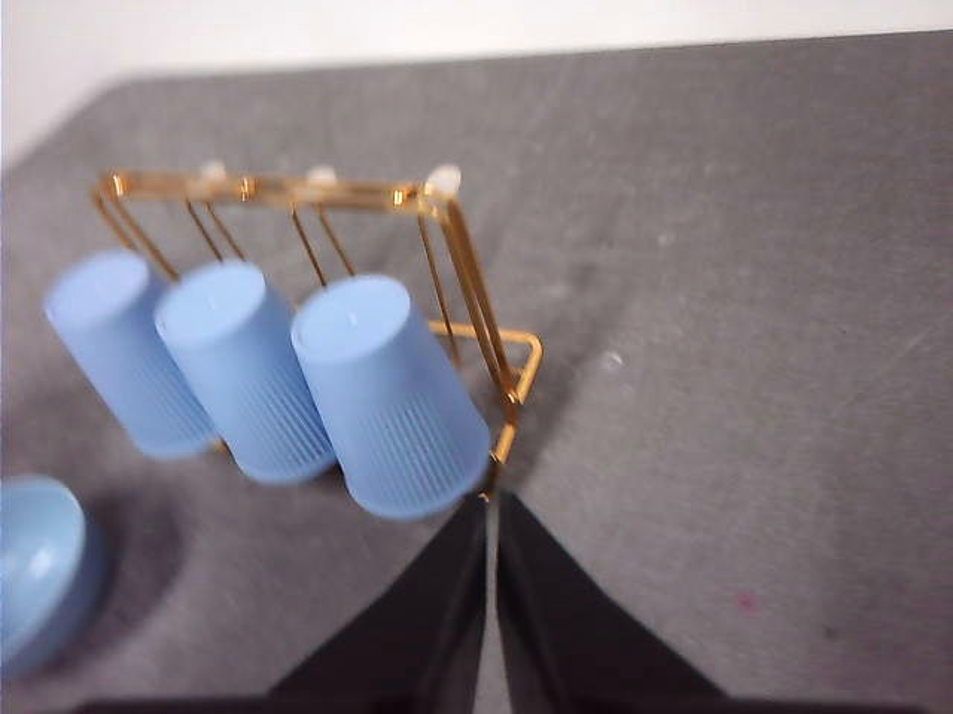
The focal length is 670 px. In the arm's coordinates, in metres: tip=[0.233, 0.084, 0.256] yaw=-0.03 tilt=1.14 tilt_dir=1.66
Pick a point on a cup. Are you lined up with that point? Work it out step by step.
Cup: at (408, 432)
Spot straight below the gripper: below the picture
Gap right in the picture ≈ -0.070 m
Gap up in the picture ≈ 0.119 m
Picture right, in the arm's axes = (cos(yaw), sin(yaw)) = (cos(-0.03), sin(-0.03)) = (1.000, -0.030)
Picture up, in the arm's axes = (-sin(yaw), cos(yaw)) = (0.030, 1.000)
Move = gap right · picture right + gap up · picture up = -0.070 · (1.000, -0.030) + 0.119 · (0.030, 1.000) = (-0.066, 0.121) m
Goal = tip + move = (0.233, 0.084) + (-0.066, 0.121) = (0.167, 0.205) m
Distance to move = √((-0.066)² + 0.121²) = 0.138 m
Lined up (within 0.02 m)? 0.138 ≥ 0.02, so no
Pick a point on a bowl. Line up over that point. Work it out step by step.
Bowl: at (54, 549)
Spot straight below the gripper: below the picture
Gap right in the picture ≈ -0.334 m
Gap up in the picture ≈ 0.135 m
Picture right, in the arm's axes = (cos(yaw), sin(yaw)) = (cos(-0.03), sin(-0.03)) = (1.000, -0.030)
Picture up, in the arm's axes = (-sin(yaw), cos(yaw)) = (0.030, 1.000)
Move = gap right · picture right + gap up · picture up = -0.334 · (1.000, -0.030) + 0.135 · (0.030, 1.000) = (-0.330, 0.145) m
Goal = tip + move = (0.233, 0.084) + (-0.330, 0.145) = (-0.097, 0.229) m
Distance to move = √((-0.330)² + 0.145²) = 0.360 m
Lined up before the move (within 0.02 m)? 0.360 ≥ 0.02, so no
